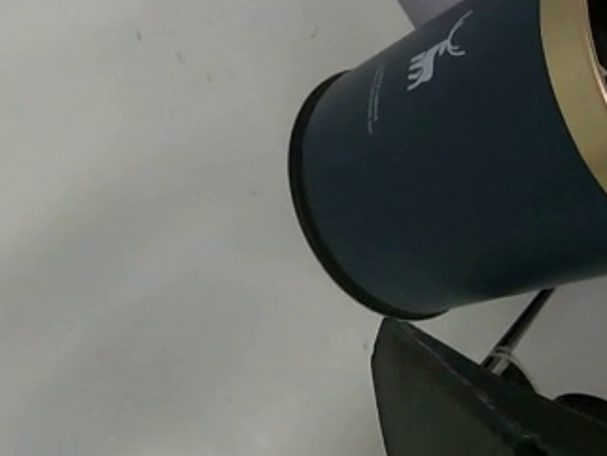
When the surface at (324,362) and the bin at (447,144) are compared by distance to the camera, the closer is the bin at (447,144).
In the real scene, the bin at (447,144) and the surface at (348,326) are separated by 185 mm, point to point.
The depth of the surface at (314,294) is 599 mm.
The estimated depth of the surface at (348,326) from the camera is 611 mm.
